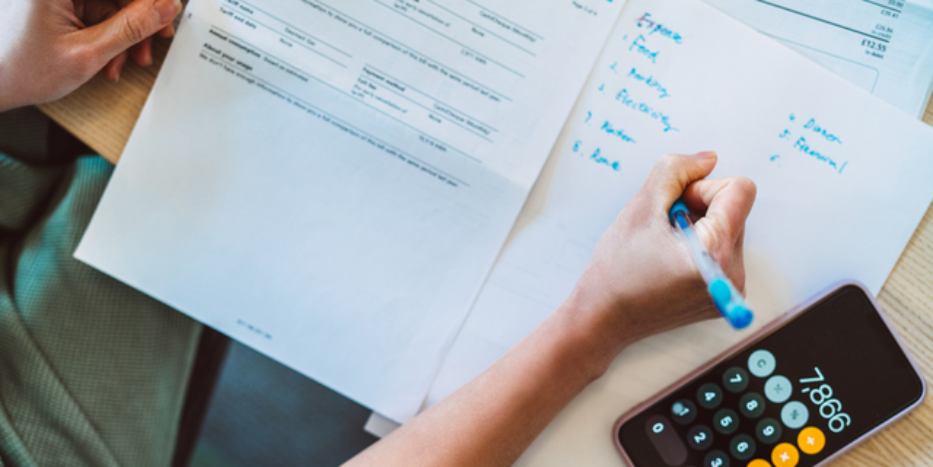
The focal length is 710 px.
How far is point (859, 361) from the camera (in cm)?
48.9
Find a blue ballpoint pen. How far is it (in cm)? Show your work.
Location: (712, 272)
Edges: (674, 203), (745, 327)
Span in the image = √((745 - 674)² + (327 - 203)²) = 143 px
Actual span ≈ 7.6 cm
Depth = focal length · actual span / span in the image = 710 · 7.6 / 143 = 37.7 cm
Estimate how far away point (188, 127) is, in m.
0.518
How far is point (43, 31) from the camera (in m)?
0.486
